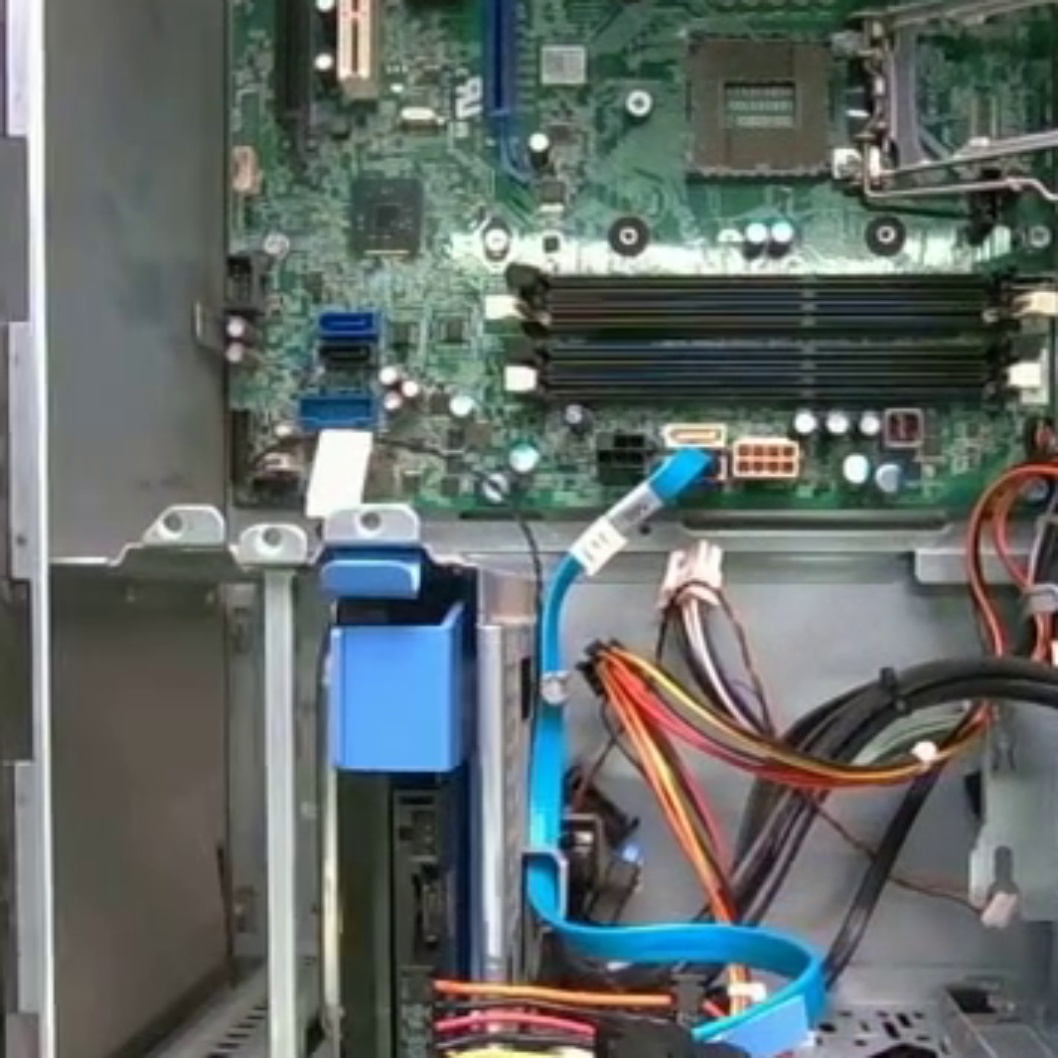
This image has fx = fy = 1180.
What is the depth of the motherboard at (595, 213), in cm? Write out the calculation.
Real span ≈ 24.3 cm
Endpoints: (230, 213), (1056, 213)
Span in the image = 1056 - 230 = 826 px
Depth = focal length · real span / span in the image = 1180 · 24.3 / 826 = 34.7 cm
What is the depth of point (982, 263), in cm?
34.2
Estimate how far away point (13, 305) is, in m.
0.202
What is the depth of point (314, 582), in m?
0.223
